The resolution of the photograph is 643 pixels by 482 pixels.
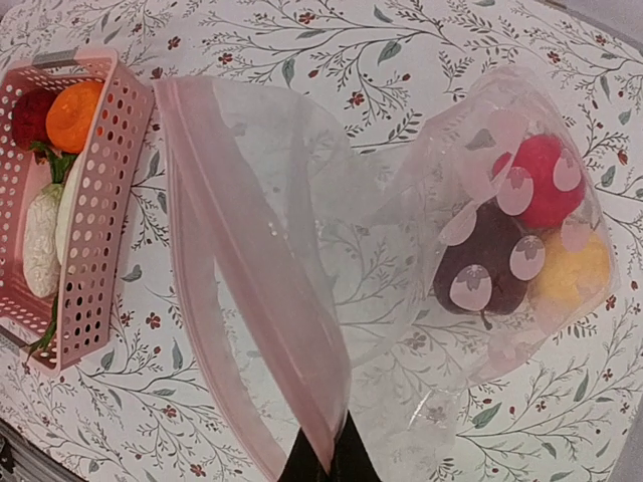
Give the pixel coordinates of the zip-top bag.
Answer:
(291, 191)

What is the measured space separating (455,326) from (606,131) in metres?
0.260

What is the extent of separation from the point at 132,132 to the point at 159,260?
0.415 feet

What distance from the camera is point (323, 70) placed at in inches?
11.36

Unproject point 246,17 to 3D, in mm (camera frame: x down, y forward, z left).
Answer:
(-230, 299, 79)

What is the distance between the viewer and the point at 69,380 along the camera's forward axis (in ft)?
1.010

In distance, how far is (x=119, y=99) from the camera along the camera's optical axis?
24.6 cm

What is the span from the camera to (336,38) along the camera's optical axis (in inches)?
11.36

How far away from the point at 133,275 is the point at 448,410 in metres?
0.323

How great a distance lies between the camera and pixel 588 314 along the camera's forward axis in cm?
25.6

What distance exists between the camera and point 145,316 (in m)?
0.298

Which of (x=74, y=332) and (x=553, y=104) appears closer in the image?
(x=74, y=332)

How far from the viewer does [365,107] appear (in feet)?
0.931

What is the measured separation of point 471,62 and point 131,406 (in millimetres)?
491

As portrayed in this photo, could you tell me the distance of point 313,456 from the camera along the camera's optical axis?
0.214ft

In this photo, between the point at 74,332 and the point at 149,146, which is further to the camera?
the point at 149,146

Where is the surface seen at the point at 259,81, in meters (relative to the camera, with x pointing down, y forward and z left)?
(-0.147, 0.294, 0.059)
